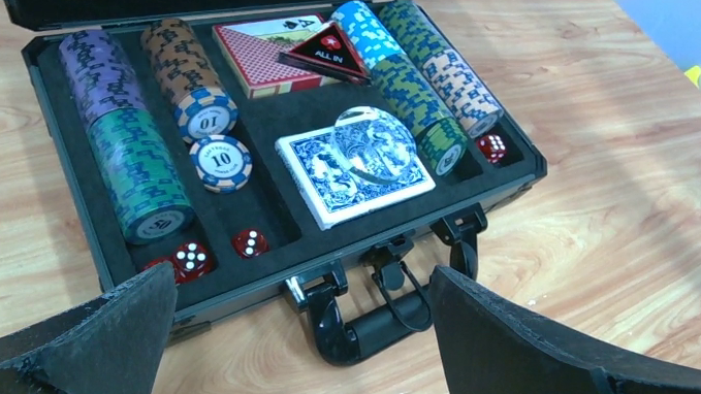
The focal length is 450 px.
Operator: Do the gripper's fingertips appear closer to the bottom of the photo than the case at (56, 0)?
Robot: Yes.
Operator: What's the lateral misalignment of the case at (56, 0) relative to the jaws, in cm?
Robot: Looks like 14.4 cm to the left.
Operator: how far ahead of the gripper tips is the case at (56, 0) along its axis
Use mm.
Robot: That'd be 179 mm.
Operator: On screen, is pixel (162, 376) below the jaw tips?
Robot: Yes.
